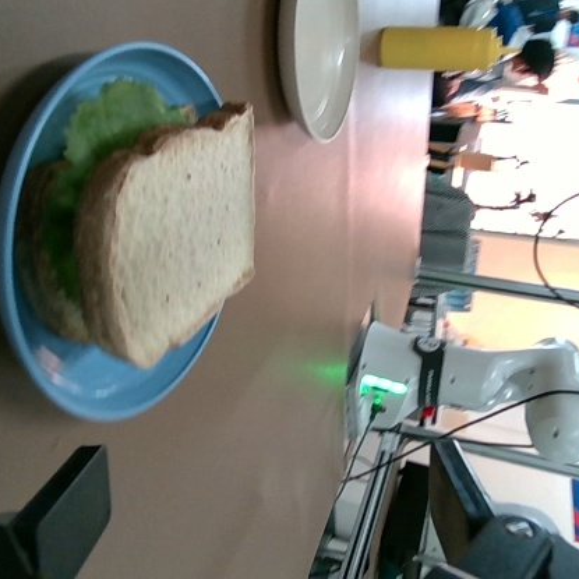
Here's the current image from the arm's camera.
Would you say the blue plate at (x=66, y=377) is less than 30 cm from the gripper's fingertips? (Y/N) Y
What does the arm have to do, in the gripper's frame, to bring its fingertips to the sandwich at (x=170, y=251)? 5.2 cm to the left, then 5.4 cm up, then 8.6 cm forward
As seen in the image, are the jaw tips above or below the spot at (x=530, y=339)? below
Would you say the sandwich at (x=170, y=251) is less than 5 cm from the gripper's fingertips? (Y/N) N
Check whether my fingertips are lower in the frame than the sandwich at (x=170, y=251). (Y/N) Y
